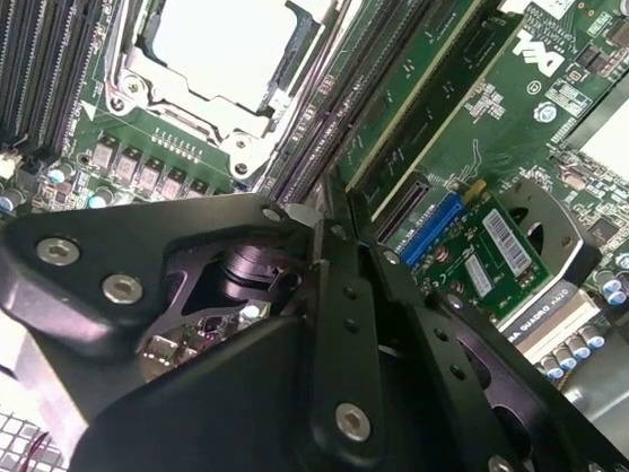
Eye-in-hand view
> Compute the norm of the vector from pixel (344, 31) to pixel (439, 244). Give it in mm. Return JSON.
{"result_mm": 93}
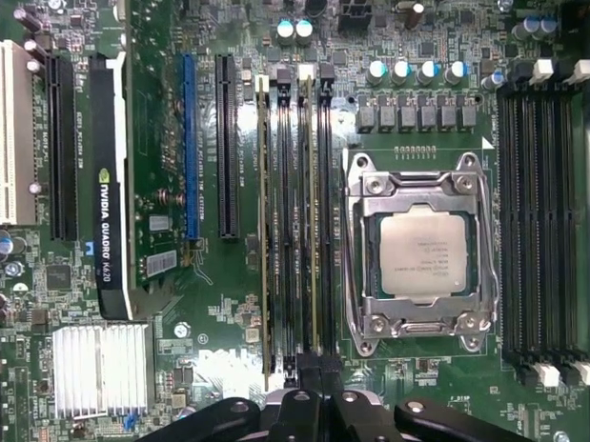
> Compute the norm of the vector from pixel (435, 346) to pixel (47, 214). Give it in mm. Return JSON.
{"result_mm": 209}
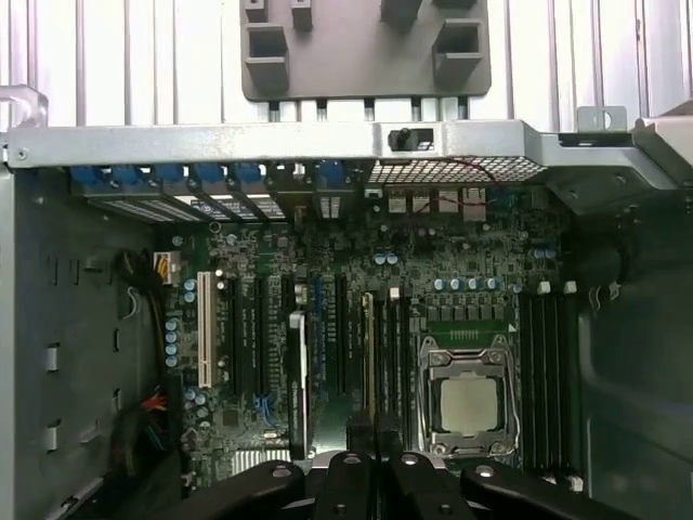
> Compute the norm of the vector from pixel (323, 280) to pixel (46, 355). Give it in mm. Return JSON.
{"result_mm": 185}
